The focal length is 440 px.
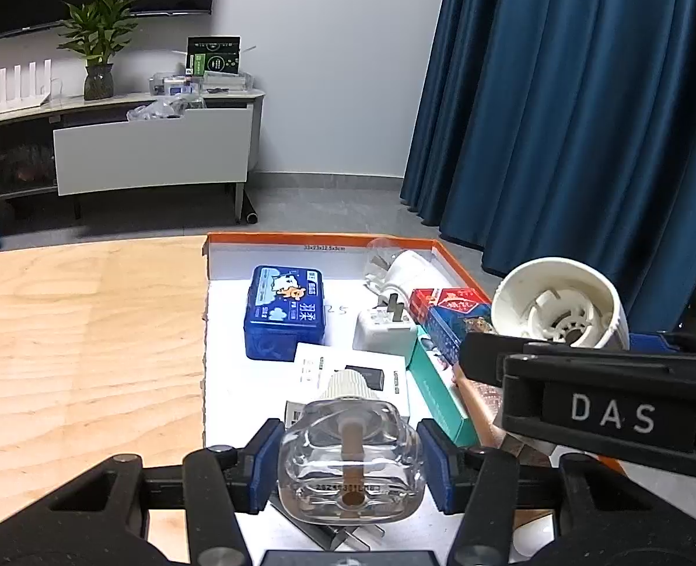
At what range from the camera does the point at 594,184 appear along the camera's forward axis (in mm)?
1056

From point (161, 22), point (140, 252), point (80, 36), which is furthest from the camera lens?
point (161, 22)

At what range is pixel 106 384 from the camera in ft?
0.89

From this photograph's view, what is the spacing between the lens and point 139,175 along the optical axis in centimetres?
117.2

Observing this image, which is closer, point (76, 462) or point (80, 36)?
point (76, 462)

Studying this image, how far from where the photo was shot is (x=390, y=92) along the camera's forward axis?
1.74 meters

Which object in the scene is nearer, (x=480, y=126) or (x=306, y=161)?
(x=480, y=126)

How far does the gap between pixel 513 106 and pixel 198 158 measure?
1.03 meters

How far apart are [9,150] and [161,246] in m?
1.17

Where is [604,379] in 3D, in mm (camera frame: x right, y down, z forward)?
(51, 18, 75)

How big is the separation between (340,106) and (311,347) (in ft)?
5.34

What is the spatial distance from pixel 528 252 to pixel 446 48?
87.7cm

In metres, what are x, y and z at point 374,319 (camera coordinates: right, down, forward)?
(0.019, 0.026, 0.310)

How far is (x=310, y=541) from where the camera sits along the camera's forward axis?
0.639ft

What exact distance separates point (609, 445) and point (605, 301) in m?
0.08

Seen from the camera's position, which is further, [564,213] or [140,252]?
[564,213]

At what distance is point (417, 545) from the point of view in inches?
7.65

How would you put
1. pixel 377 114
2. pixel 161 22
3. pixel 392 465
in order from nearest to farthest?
pixel 392 465
pixel 161 22
pixel 377 114

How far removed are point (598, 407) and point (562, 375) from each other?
0.01 m

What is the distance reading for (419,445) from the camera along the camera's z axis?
13.0 centimetres

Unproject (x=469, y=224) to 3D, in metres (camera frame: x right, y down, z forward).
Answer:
(0.447, -0.224, 1.566)

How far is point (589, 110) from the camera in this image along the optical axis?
38.67 inches

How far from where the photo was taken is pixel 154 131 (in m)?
1.12
